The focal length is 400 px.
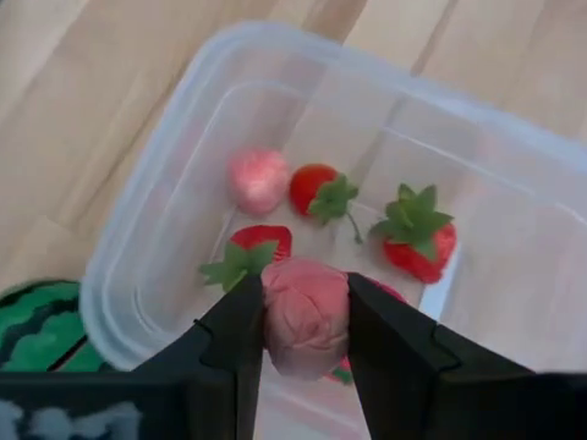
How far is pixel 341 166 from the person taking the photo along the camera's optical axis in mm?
218

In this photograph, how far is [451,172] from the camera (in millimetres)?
224

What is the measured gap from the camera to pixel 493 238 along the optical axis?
8.67 inches

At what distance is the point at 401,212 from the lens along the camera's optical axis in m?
0.18

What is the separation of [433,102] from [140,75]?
0.16 m

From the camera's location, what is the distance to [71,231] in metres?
0.20

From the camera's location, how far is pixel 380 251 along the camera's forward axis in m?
0.21

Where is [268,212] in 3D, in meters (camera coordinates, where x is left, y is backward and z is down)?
(0.013, -0.197, -0.004)

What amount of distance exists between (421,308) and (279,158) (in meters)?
0.11

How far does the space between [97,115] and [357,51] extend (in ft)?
0.49

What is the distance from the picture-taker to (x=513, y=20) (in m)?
0.24

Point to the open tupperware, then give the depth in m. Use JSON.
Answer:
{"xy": [237, 159], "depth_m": 0.186}

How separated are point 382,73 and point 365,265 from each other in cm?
10.4

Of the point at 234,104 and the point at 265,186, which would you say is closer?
the point at 265,186

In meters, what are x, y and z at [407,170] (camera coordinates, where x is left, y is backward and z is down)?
(-0.062, -0.222, -0.027)

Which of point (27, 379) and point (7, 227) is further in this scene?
point (7, 227)

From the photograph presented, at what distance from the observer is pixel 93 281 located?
0.11 metres
